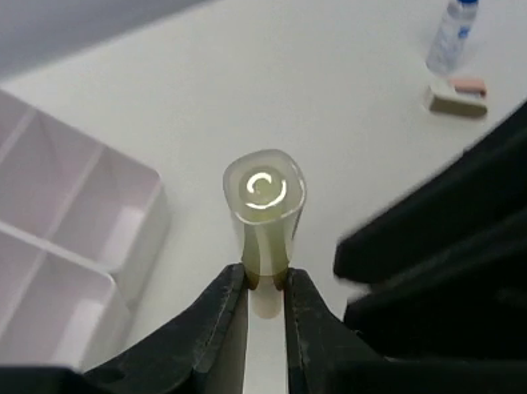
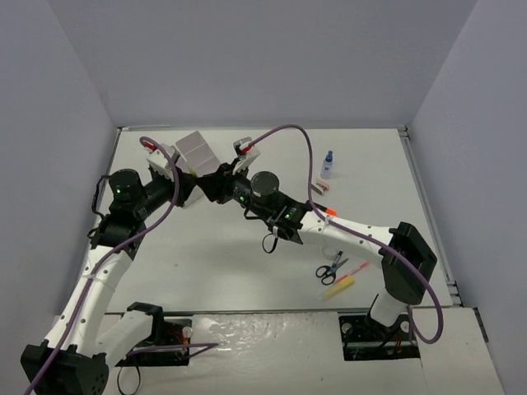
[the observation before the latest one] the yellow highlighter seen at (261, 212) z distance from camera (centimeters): 12.1
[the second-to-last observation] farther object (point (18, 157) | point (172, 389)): point (18, 157)
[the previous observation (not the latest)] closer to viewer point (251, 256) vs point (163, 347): point (163, 347)
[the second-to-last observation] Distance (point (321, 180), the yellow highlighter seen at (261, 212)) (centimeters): 39.0
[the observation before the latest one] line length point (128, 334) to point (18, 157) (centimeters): 16.0
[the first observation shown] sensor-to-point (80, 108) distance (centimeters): 54.7
